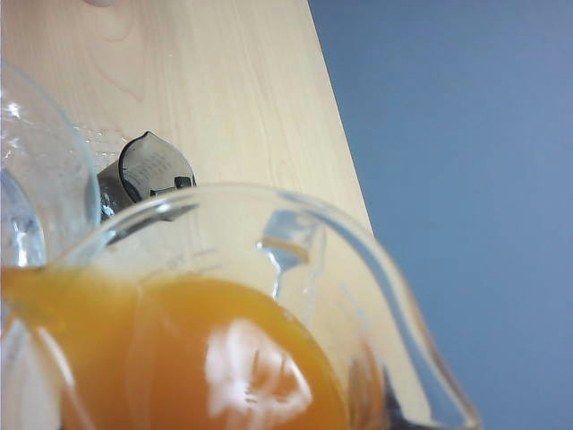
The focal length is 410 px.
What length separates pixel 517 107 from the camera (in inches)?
20.30

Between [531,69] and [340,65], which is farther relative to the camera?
[340,65]

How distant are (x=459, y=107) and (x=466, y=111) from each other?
11mm

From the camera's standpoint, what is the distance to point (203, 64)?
1.462 feet

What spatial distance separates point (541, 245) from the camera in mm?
503

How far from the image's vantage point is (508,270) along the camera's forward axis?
0.525 metres

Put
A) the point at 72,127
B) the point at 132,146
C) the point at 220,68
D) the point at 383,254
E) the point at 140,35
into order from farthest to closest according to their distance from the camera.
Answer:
1. the point at 383,254
2. the point at 220,68
3. the point at 140,35
4. the point at 72,127
5. the point at 132,146

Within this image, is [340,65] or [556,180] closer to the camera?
[556,180]

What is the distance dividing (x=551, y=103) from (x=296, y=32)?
0.373 metres

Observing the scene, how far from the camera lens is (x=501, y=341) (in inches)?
20.93

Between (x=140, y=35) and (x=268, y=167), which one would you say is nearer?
(x=140, y=35)

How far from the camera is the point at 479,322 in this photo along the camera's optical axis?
1.797 ft

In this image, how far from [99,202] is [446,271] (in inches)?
18.12

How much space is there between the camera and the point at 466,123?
553mm

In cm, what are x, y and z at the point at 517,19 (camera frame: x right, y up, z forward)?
(28.5, 24.6, 51.7)

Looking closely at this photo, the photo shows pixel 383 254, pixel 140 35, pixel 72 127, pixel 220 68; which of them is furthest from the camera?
pixel 383 254

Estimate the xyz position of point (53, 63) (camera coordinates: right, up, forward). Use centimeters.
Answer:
(-18.1, 11.4, 31.0)

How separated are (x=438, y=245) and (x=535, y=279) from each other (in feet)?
0.406

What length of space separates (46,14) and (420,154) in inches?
18.61

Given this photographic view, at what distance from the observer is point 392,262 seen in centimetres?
61.0

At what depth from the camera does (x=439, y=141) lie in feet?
1.888

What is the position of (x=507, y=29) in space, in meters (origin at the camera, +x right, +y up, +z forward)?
(0.275, 0.236, 0.522)

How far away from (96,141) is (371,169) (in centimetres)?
42.7
